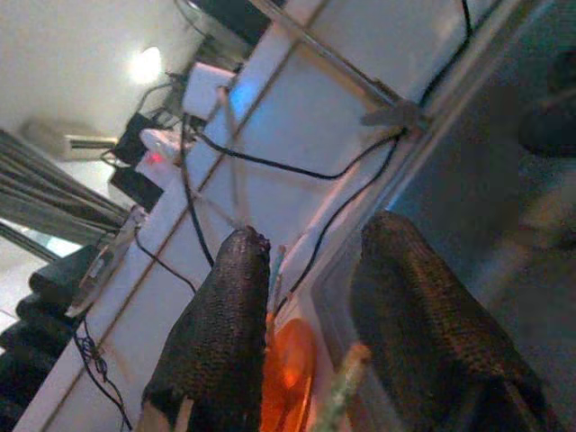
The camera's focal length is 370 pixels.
The point at (422, 267) and the point at (48, 330): how much farther off is the second one, in cm? Round it.
Close to 54 cm.
Camera-to-point at (407, 366) range, in cm? Round it.
Looks like 7 cm.
Distance of the point at (417, 409) from the lens, in cm? Round it.
Roughly 6 cm.
How far is the point at (247, 166) from me, looking through this camera, in cm? Round it.
53 cm.
Between the point at (330, 274) and the point at (311, 226), what's closest to the camera?
The point at (330, 274), by the look of it.
Measure how far the point at (407, 366) and the point at (48, 330) are from each other. Measure in cm. Round it.
My estimate is 72 cm.
How far do you reckon the point at (311, 226) is from the point at (247, 166), in cm? Round it.
Close to 13 cm.
